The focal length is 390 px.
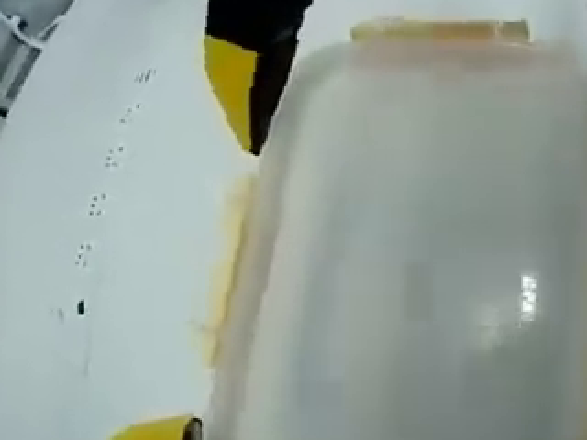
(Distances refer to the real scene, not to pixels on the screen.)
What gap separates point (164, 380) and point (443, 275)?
0.177 metres

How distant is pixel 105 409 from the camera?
0.768ft

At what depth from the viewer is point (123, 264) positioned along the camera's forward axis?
0.878 feet

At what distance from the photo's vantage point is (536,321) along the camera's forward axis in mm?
107

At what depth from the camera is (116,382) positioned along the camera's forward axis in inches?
9.27

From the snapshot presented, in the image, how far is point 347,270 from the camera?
0.146 metres

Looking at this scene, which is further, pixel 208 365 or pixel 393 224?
pixel 208 365

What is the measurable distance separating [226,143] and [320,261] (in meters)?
0.135

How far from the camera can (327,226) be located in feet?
0.515

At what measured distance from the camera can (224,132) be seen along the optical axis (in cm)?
26.1

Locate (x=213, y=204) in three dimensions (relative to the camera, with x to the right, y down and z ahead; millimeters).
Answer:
(-50, -10, 241)

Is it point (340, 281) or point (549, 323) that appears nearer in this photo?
point (549, 323)

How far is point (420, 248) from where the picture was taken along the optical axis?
0.446 ft

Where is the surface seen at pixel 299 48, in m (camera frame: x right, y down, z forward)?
(-0.001, -0.122, 0.261)

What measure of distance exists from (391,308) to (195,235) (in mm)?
146

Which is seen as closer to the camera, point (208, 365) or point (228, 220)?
point (208, 365)

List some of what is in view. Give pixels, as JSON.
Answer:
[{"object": "clear plastic food container", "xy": [431, 327]}]

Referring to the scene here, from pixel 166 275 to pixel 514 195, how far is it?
20.5 centimetres
